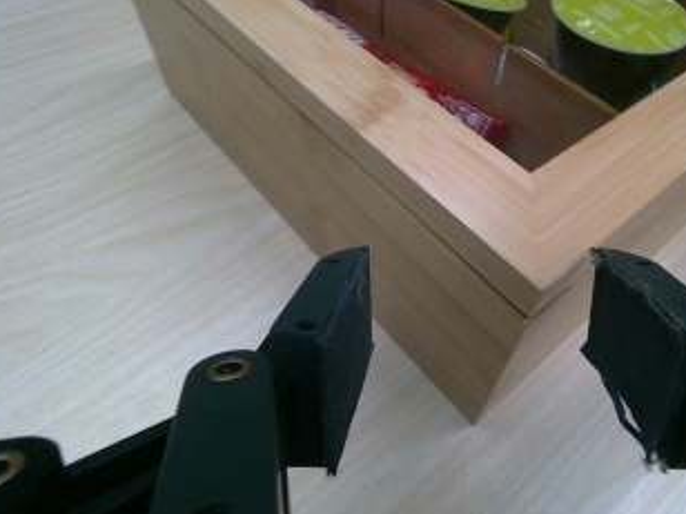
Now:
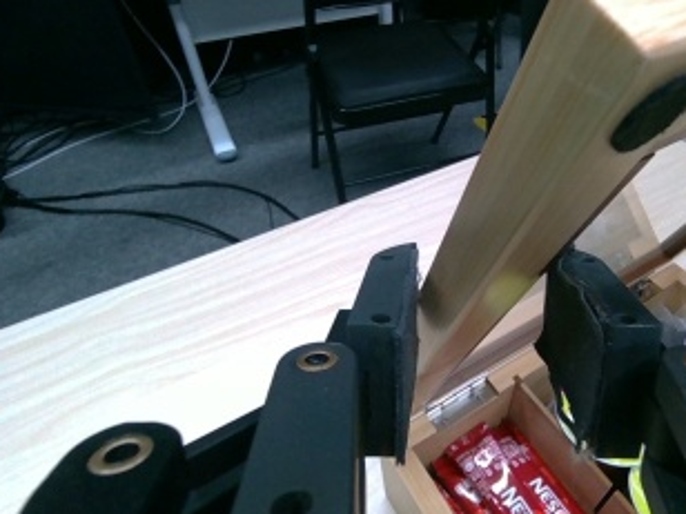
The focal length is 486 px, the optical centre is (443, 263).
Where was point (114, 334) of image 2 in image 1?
out of view
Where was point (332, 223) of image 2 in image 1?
out of view
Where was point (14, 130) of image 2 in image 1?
out of view
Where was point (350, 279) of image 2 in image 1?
out of view
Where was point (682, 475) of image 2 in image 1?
on the gripper
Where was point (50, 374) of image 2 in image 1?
out of view
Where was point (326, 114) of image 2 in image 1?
out of view
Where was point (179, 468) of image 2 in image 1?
on the gripper
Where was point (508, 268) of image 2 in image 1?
moved
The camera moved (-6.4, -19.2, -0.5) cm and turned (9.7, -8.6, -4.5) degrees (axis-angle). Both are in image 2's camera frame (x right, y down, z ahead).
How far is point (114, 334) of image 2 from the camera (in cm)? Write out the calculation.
Match in image 1: out of view, so can't triangulate
Depth ~ 36.3 cm
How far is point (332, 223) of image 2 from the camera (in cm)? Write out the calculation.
Match in image 1: out of view, so can't triangulate
Depth ~ 46.0 cm
